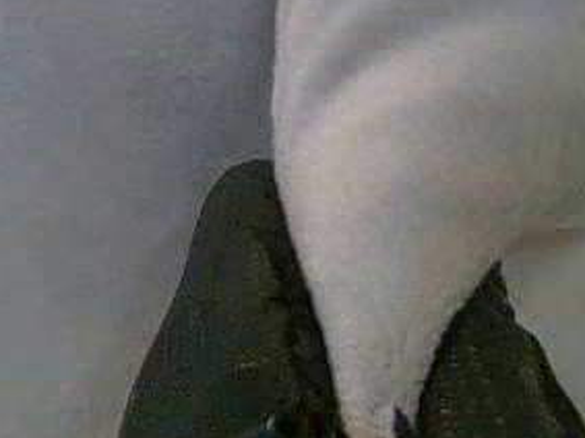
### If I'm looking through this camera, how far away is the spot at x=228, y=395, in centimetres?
Approximately 6.2 cm

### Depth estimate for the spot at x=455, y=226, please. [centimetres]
Approximately 6.9 cm

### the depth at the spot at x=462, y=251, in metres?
Approximately 0.069 m

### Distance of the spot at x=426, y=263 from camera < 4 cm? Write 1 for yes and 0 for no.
0

